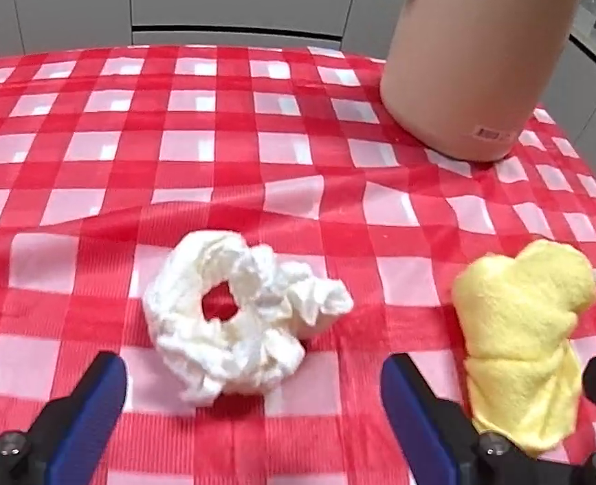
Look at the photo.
Tell me the distance from the camera to the checked-cloth desk at [56, 165]. -> ~22.7 cm
how far away is pixel [53, 34] from the camera in this shot -> ~118.2 cm
Which has the larger distance to the camera, pixel [554, 281] or pixel [410, 188]? -> Pixel [410, 188]
Which one is closer up, pixel [330, 178] or pixel [209, 67]? -> Pixel [330, 178]
How far away from the viewer does pixel [566, 232] sit? -> ~28.2 cm
